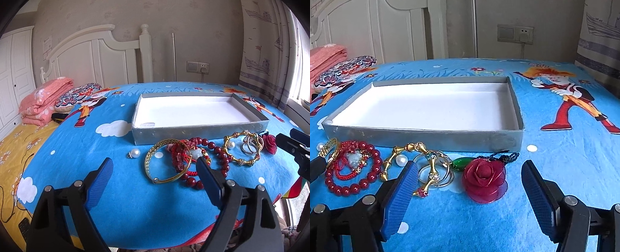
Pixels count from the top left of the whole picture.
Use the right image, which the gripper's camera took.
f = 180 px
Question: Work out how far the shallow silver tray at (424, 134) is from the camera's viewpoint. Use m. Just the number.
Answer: 0.200

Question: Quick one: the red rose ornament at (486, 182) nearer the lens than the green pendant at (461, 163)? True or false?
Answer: true

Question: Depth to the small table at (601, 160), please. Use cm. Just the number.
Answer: 17.5

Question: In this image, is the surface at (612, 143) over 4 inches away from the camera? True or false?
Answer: true

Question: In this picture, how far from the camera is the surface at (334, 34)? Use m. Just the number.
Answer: 1.038

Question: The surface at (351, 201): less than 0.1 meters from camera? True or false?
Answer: false

